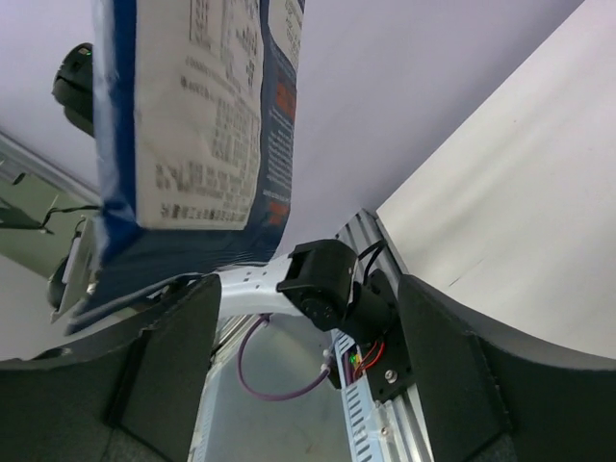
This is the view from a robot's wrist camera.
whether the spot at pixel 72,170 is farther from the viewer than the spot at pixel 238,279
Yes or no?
yes
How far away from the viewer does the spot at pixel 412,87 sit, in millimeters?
about 642 mm
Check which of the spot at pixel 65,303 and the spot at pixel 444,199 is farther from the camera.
the spot at pixel 65,303
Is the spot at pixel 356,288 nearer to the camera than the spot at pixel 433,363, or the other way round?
the spot at pixel 433,363
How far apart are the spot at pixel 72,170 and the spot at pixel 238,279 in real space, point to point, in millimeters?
about 420 mm
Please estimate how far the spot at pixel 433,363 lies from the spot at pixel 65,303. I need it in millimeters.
about 713 mm
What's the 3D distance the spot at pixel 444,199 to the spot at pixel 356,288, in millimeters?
about 206 mm
